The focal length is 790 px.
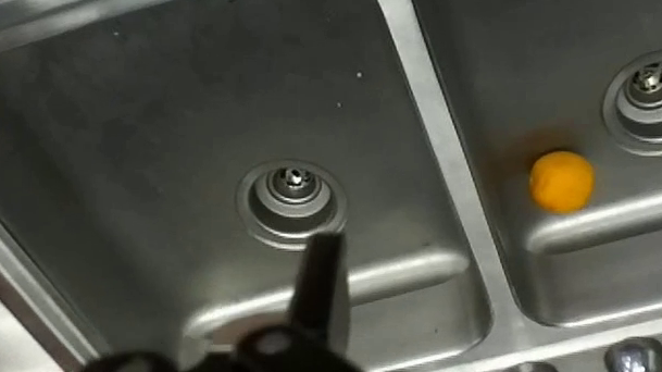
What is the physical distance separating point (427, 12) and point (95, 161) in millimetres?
375

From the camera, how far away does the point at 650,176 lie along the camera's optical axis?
2.490 feet

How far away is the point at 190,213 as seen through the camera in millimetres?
826

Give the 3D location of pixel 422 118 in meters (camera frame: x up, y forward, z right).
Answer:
(0.051, 0.595, 0.069)

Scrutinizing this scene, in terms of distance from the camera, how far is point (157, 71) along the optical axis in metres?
0.724

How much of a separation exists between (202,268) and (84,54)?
0.264m

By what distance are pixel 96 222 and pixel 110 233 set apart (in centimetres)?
2.0

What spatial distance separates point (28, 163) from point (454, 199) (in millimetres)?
376

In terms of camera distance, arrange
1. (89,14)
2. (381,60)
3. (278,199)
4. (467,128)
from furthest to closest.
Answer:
(278,199) > (381,60) > (467,128) > (89,14)

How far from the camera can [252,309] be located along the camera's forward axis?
2.895ft

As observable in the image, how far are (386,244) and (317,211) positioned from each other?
0.079 metres

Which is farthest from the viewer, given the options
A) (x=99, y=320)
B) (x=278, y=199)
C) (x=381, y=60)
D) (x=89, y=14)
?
(x=278, y=199)

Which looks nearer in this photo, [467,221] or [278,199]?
[467,221]

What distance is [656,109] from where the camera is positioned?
0.735 meters

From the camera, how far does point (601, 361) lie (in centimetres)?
74.8

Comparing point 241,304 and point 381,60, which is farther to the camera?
point 241,304

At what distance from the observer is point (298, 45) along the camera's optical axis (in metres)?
0.702

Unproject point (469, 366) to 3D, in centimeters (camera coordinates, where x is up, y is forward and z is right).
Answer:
(-17.5, 76.4, 13.5)

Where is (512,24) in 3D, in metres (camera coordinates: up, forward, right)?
(0.141, 0.677, 0.158)

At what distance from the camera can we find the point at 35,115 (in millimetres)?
735

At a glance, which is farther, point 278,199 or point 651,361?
point 278,199

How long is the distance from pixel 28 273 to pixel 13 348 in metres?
0.105

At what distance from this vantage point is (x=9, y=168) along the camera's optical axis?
0.703 metres
